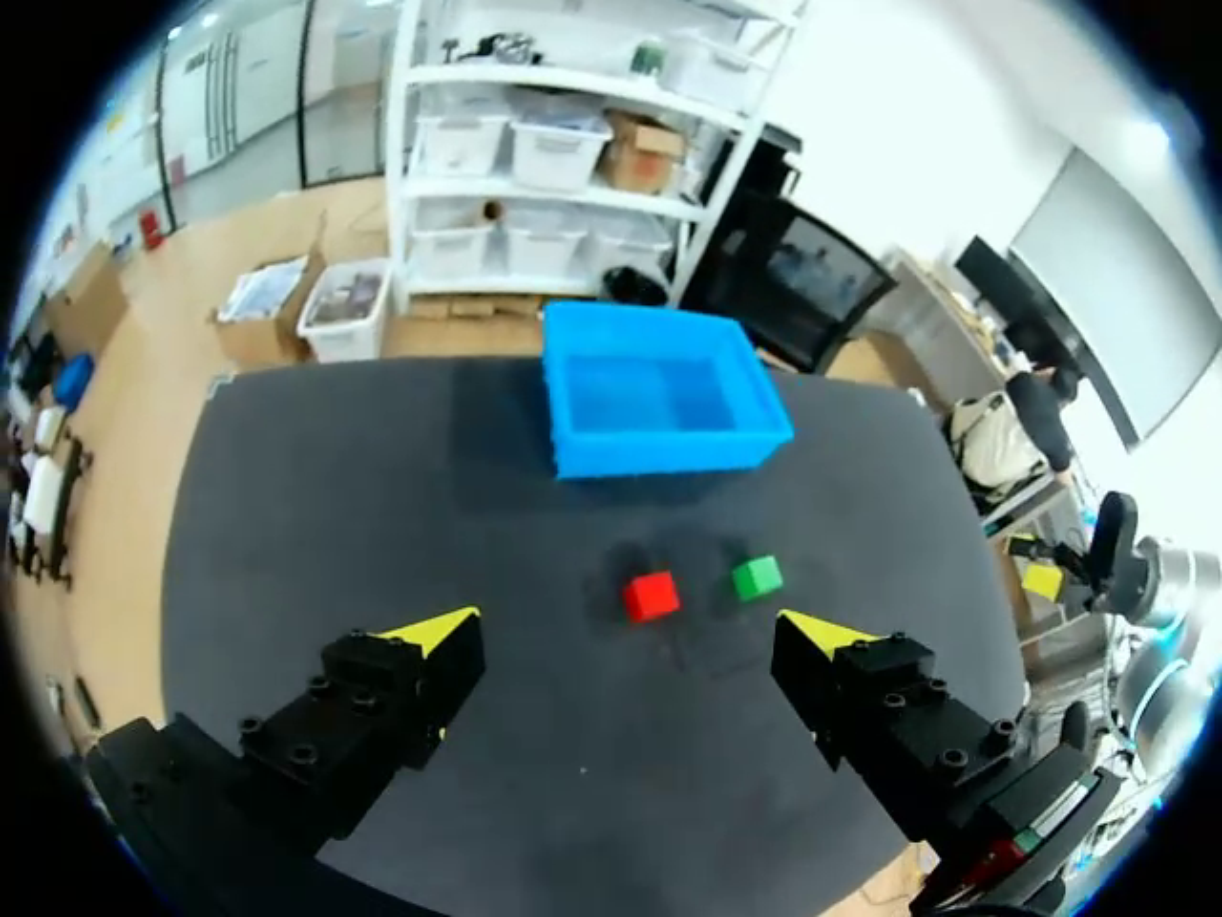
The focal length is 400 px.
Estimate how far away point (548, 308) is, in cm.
36.3
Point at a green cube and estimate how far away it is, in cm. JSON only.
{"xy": [757, 577], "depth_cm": 32.9}
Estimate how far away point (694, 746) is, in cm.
26.5
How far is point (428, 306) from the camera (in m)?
1.317
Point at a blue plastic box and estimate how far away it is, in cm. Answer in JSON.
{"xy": [655, 390], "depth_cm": 44.4}
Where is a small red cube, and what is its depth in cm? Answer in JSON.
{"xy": [652, 597], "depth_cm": 29.4}
